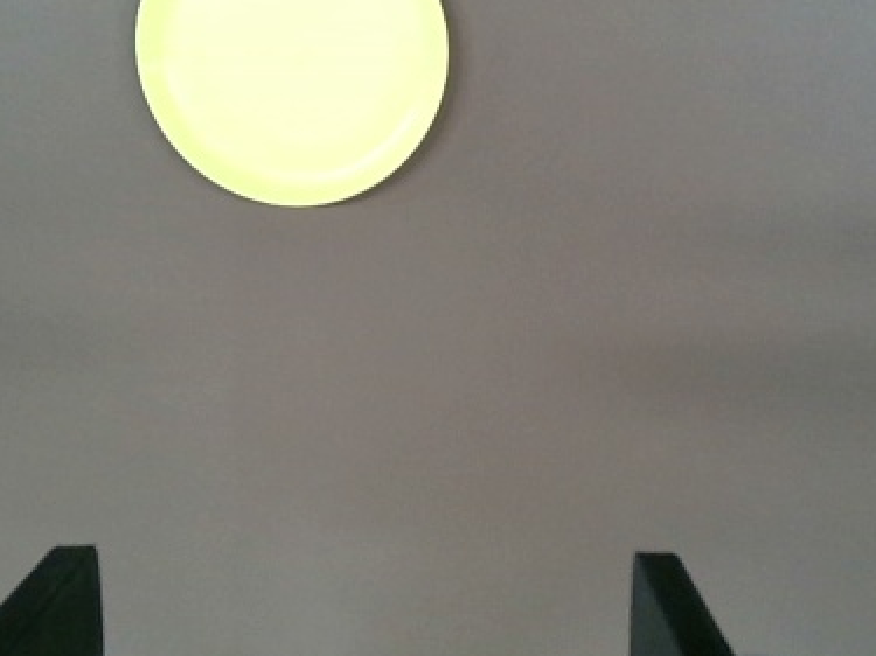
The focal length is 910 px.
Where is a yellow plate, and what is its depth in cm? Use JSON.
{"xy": [295, 50], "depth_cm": 54.4}
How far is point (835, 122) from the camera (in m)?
0.547
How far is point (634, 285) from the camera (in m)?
0.576
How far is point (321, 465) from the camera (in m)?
0.614
